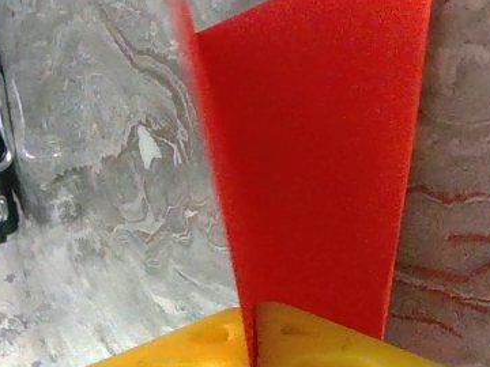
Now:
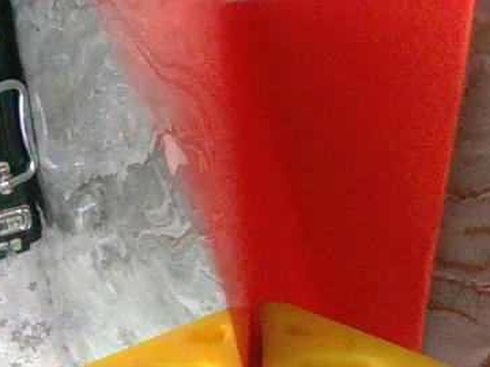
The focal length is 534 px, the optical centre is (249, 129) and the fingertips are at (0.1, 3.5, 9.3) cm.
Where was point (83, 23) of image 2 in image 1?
[60, 8]
